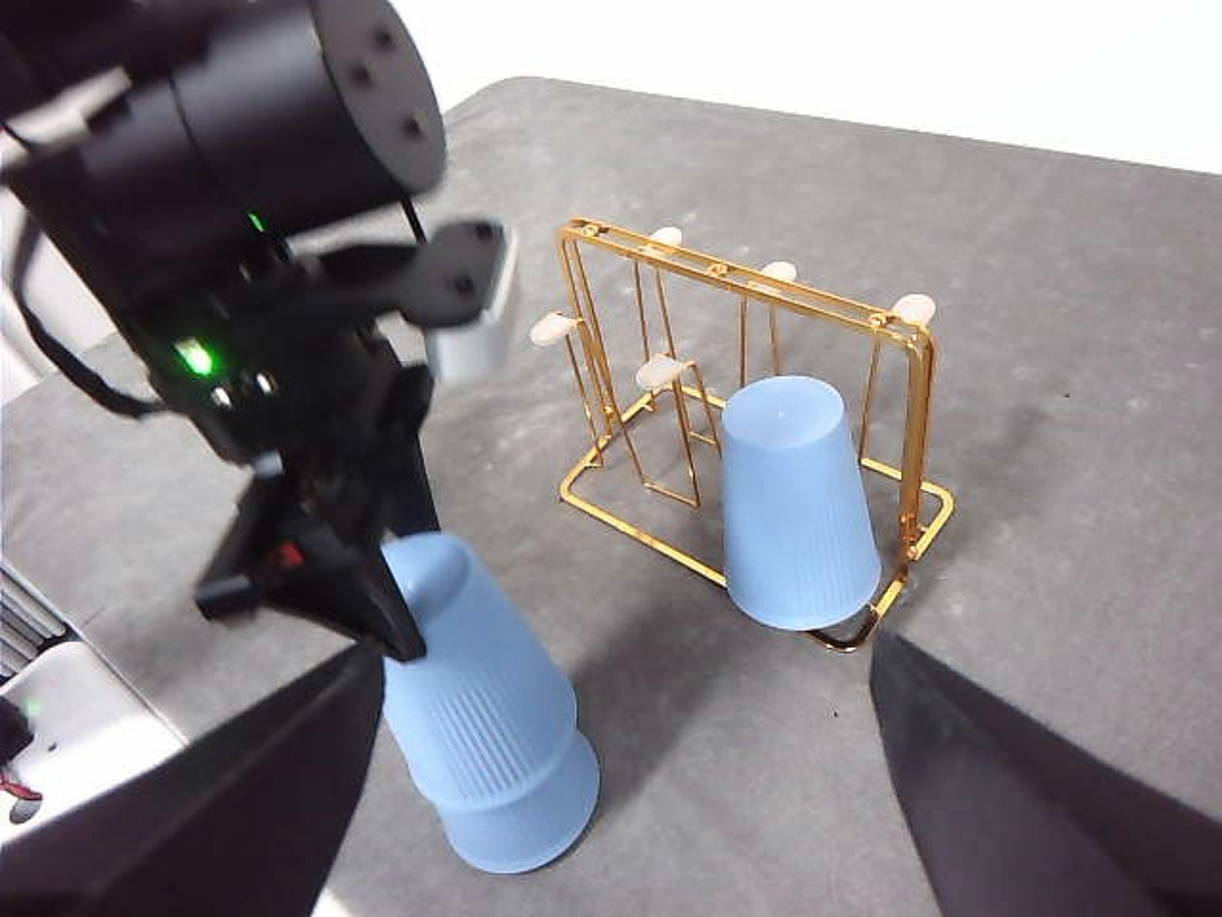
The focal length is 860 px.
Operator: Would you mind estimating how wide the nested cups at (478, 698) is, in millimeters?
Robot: About 79 mm.
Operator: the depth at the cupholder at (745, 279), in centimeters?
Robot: About 43.3 cm.
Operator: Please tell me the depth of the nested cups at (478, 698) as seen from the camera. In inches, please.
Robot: About 14.0 in.
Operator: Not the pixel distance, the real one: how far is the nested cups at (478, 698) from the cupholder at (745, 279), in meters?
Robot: About 0.237 m.
